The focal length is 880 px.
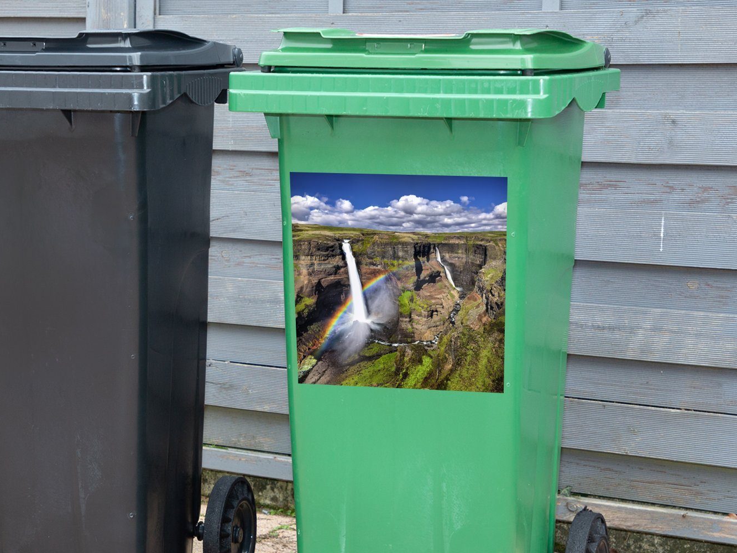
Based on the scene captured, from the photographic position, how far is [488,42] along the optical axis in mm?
2087

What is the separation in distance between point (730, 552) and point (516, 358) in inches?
61.3

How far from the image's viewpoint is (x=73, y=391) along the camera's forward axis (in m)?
2.41

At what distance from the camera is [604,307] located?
317 cm

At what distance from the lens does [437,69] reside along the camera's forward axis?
6.88 ft

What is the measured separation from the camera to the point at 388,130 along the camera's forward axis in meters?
2.17

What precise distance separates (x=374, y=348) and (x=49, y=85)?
3.44ft

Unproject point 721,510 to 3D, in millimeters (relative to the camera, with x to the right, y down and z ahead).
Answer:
(1285, 850, 3190)

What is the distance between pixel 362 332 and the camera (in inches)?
88.8

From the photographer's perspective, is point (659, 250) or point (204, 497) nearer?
point (659, 250)

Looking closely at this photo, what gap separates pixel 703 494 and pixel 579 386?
588 millimetres

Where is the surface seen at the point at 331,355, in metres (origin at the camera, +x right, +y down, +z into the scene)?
(-0.10, 0.21, 2.30)

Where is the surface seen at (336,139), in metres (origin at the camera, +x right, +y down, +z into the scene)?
(-0.08, -0.34, 2.20)

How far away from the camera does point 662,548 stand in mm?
3250

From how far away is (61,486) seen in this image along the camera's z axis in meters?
2.46

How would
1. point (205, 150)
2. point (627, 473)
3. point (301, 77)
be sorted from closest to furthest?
point (301, 77), point (205, 150), point (627, 473)

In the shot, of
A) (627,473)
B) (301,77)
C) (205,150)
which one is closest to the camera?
(301,77)

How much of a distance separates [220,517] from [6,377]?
2.50ft

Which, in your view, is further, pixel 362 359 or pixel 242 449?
pixel 242 449

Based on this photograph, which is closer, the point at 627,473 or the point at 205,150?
the point at 205,150

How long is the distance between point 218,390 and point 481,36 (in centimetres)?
212

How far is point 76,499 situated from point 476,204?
137cm

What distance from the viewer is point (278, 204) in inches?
136
